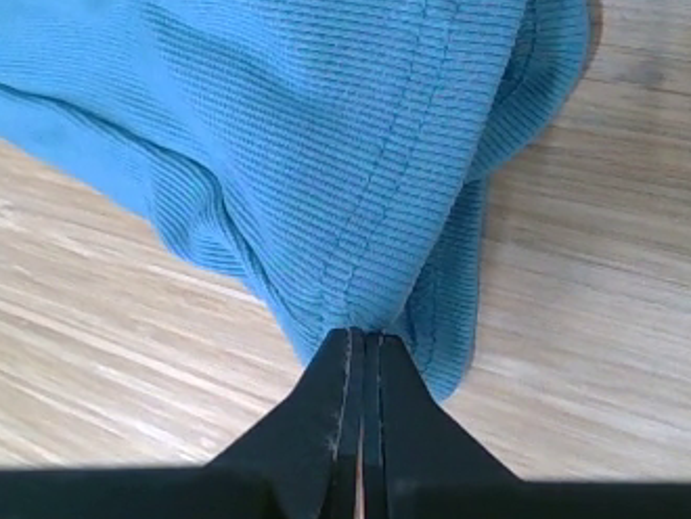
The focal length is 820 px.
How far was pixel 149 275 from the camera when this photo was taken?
0.257 meters

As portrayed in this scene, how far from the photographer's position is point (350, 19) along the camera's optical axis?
146 mm

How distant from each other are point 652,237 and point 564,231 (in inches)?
0.76

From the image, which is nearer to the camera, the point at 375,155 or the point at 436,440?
the point at 436,440

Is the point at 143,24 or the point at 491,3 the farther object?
the point at 143,24

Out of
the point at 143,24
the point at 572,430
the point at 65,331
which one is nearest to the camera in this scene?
the point at 143,24

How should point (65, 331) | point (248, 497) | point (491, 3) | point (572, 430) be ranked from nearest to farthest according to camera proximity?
point (248, 497), point (491, 3), point (572, 430), point (65, 331)

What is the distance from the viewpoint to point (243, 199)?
0.165m

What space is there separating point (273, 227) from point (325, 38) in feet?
0.118

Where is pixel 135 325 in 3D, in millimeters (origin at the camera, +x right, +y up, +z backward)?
(-68, -21, -269)

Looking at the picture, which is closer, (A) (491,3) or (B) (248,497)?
(B) (248,497)

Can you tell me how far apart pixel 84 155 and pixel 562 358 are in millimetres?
136

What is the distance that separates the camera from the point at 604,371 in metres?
0.188

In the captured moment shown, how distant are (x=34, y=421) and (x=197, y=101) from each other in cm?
20.1

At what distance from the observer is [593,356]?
188 mm

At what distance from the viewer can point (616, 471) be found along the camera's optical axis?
0.641 feet

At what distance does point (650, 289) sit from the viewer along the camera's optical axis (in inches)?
6.89

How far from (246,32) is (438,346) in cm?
8.1

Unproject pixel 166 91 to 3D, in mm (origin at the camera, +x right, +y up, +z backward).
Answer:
(-39, 37, -179)

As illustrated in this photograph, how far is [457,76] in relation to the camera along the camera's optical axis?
0.465 feet

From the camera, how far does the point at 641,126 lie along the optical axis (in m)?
0.164

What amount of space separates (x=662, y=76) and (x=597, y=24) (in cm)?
1.7

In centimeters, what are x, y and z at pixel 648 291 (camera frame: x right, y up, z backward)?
(6.6, -0.7, -17.6)
